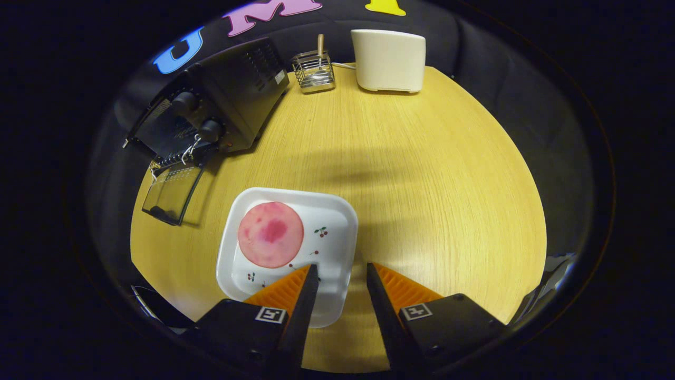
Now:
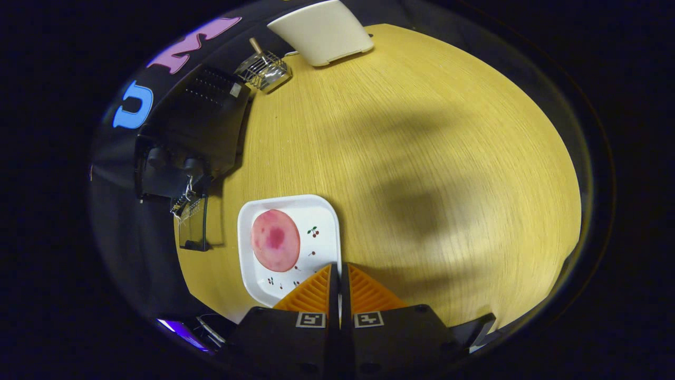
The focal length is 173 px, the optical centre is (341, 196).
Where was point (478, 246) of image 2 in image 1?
[461, 275]
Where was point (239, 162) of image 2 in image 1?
[254, 147]
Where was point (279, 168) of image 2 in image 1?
[301, 169]
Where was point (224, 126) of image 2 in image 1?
[257, 106]
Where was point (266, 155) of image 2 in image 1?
[288, 152]
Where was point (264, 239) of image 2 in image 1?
[258, 230]
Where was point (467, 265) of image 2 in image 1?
[452, 288]
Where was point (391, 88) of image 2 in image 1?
[425, 135]
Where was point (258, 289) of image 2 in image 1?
[231, 283]
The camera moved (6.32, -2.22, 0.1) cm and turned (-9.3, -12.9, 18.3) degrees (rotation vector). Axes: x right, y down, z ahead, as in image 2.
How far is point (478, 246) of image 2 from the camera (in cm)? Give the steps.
Same point in image 1: (461, 275)
Lens distortion: too large to triangulate
Depth: about 11.2 cm
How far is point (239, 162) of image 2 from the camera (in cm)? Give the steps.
Same point in image 1: (254, 147)
Lens distortion: too large to triangulate
Depth: about 27.0 cm
